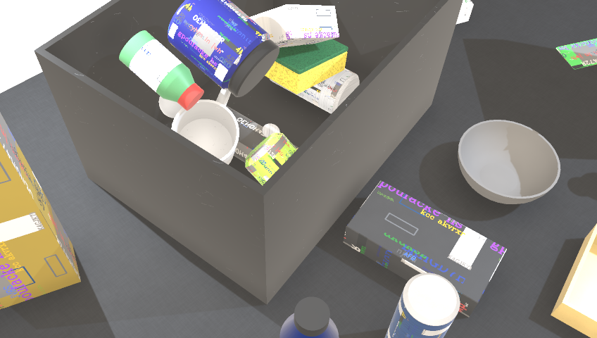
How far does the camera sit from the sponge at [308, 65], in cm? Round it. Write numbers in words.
seventy-four centimetres
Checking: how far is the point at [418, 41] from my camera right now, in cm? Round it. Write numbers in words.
sixty-six centimetres
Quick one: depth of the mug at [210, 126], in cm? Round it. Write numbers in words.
seventy-six centimetres
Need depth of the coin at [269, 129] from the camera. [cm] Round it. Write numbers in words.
seventy-six centimetres
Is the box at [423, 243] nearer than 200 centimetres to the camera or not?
yep
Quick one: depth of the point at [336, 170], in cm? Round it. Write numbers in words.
sixty-four centimetres
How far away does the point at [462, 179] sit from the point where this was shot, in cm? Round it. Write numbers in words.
eighty centimetres
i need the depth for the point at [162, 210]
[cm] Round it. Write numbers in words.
sixty-nine centimetres
